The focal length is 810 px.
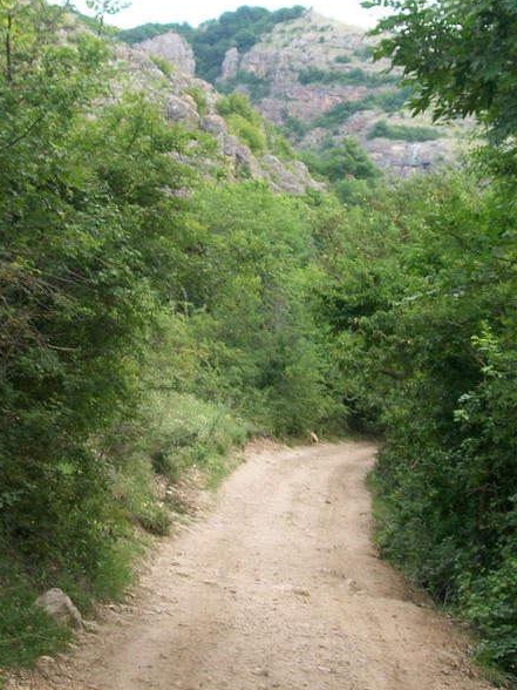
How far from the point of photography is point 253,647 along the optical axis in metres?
8.01

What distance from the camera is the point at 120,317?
28.3 ft

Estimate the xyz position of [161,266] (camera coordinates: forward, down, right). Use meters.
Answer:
(8.69, -0.85, -1.06)

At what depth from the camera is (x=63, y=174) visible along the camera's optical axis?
6.77 m

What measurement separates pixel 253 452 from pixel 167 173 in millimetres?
19096

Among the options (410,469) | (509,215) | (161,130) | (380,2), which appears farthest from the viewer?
(410,469)

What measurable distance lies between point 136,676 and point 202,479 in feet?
37.8

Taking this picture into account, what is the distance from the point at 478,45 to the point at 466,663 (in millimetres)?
6019

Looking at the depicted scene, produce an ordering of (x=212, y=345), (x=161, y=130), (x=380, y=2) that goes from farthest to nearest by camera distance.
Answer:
(x=212, y=345), (x=161, y=130), (x=380, y=2)

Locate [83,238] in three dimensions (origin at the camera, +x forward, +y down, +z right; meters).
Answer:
(6.45, -0.86, -1.42)

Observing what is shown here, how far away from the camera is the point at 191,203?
955cm

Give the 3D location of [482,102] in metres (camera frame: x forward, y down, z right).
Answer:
(4.94, -1.50, 1.39)

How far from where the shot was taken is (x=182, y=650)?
7.83 meters

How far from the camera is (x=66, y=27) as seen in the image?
339 inches

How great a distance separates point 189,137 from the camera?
30.8 feet

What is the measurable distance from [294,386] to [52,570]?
2687cm

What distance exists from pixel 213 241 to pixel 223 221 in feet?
80.4

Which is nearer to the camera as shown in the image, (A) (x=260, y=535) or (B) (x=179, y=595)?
(B) (x=179, y=595)

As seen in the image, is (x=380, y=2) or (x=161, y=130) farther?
(x=161, y=130)

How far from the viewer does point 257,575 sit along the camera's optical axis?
11.4 metres

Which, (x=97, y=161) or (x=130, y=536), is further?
(x=130, y=536)

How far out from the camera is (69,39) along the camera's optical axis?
28.9 ft

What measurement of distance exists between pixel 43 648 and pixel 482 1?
5.79 m
